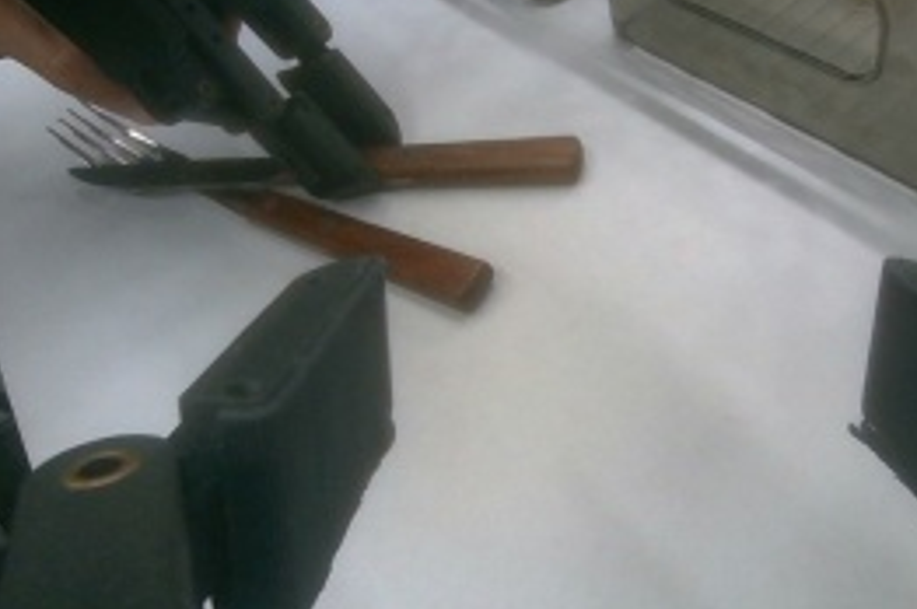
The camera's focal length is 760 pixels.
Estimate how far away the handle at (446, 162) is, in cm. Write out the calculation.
Real span ≈ 7.4 cm
Opposite edges: (372, 164), (582, 160)
Apparent span = sqrt((582 - 372)^2 + (164 - 160)^2) = 210 px
Depth = focal length * real span / apparent span = 760 * 7.4 / 210 = 26.8 cm
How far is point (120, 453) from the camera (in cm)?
6.5
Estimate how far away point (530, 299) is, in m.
0.228
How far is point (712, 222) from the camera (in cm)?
23.4
